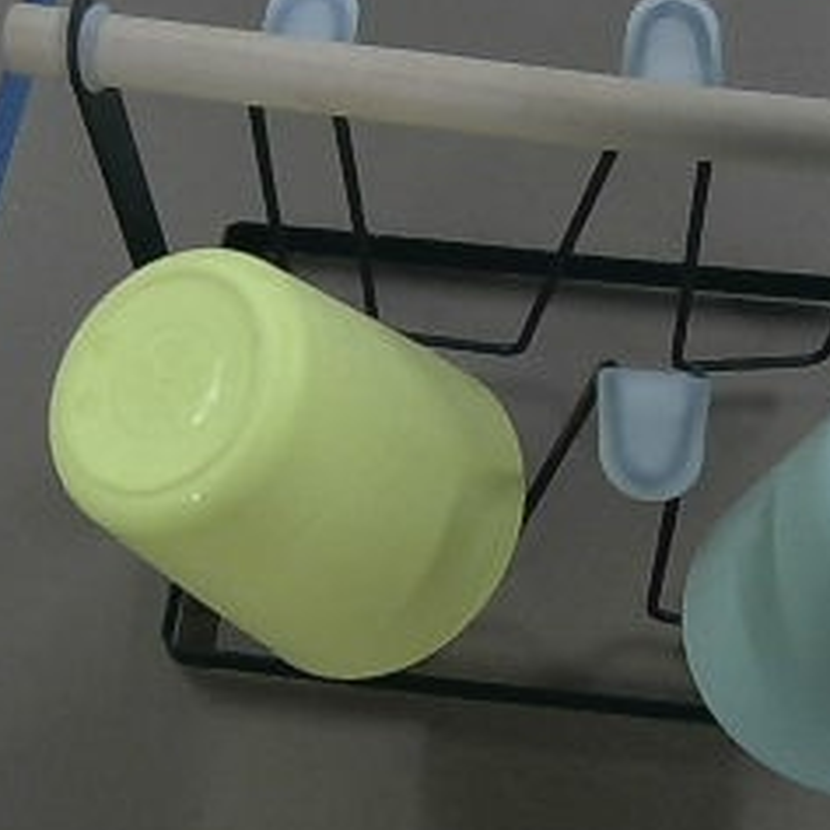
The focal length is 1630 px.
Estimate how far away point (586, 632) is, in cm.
44.4
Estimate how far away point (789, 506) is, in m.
0.312
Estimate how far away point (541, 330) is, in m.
0.483
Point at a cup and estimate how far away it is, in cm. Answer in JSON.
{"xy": [309, 474], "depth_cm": 29.8}
